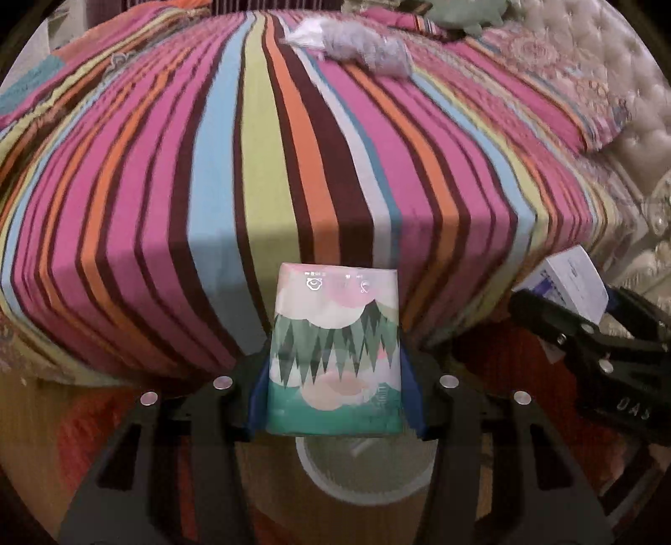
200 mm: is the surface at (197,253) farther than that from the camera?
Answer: no
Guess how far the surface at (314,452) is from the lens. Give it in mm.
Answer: It's 330 mm away.
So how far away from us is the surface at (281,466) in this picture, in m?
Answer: 0.440 m, roughly.
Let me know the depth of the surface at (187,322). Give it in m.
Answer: Roughly 0.178 m.
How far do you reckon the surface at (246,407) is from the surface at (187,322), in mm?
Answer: Best guess: 144 mm.
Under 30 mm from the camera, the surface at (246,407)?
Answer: no
